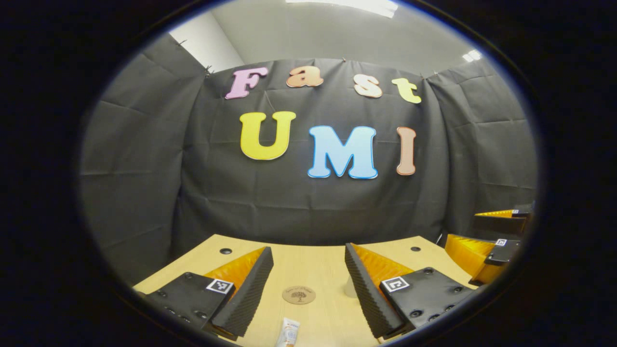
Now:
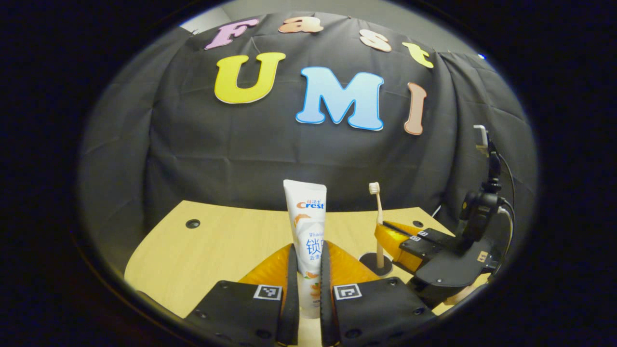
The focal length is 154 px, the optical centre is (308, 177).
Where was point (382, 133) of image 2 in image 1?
[377, 179]
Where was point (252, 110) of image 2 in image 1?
[273, 165]
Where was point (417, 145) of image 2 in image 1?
[411, 183]
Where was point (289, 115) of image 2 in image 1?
[303, 171]
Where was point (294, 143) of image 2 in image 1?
[307, 193]
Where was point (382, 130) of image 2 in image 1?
[377, 177]
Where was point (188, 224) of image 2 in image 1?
[221, 251]
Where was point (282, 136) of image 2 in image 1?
[297, 187]
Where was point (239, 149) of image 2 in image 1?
[263, 197]
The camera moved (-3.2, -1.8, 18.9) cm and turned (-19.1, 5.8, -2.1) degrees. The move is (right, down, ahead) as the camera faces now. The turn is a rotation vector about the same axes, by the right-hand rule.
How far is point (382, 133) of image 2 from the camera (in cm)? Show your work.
In image 1: (377, 179)
Lens distortion: too large to triangulate
Depth ≈ 71.2 cm
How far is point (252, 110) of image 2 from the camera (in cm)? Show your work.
In image 1: (273, 165)
Lens distortion: too large to triangulate
Depth ≈ 62.2 cm
